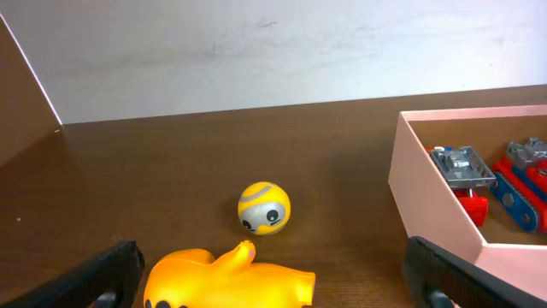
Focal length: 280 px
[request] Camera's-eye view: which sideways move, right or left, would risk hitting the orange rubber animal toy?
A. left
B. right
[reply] A.
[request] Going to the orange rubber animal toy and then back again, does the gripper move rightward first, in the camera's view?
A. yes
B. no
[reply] B.
